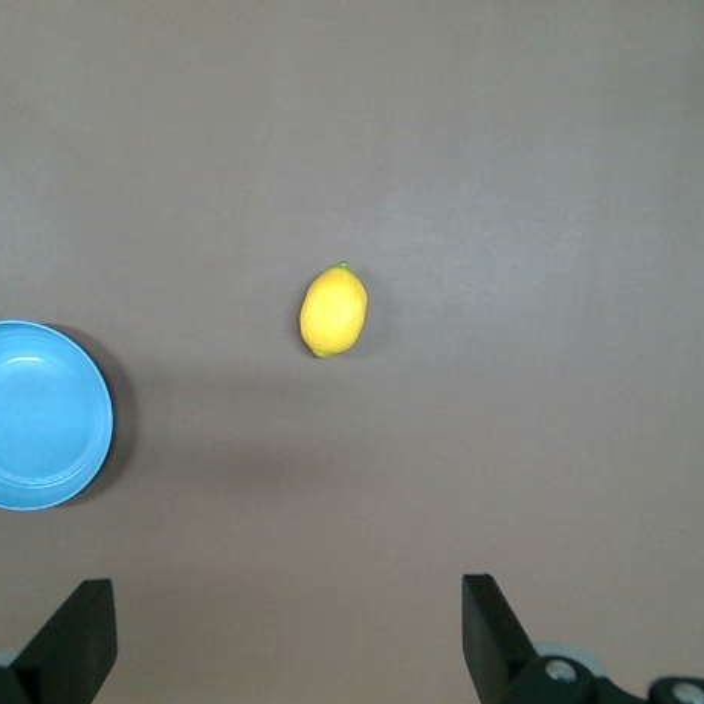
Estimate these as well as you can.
Operator: Give me the fingertip distance to the yellow lemon.
Robot: ~39.7 cm
